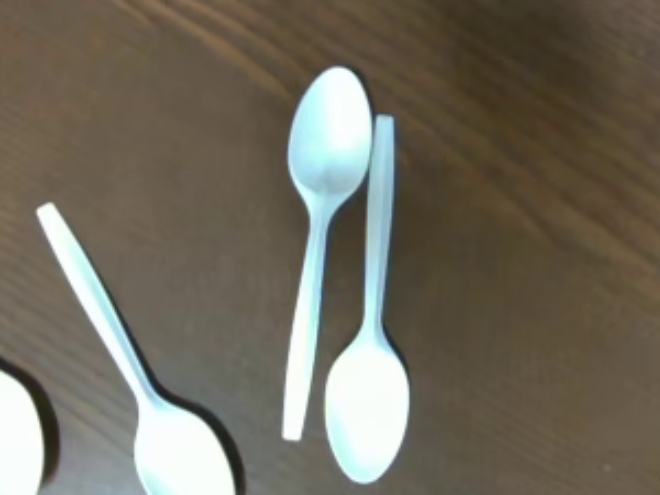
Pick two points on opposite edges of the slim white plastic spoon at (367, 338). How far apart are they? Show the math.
True size ≈ 13.4 cm
Opposite edges: (367, 188), (367, 482)
Apparent size = 482 - 188 = 294 px
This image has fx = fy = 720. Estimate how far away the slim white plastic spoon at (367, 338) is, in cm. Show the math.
Depth = focal length · true size / apparent size = 720 · 13.4 / 294 = 32.8 cm
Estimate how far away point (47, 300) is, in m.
0.323
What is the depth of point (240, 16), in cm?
33.8
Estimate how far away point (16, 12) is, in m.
0.332
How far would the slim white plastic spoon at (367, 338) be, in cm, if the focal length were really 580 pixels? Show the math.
Depth = focal length · true size / apparent size = 580 · 13.4 / 294 = 26.4 cm
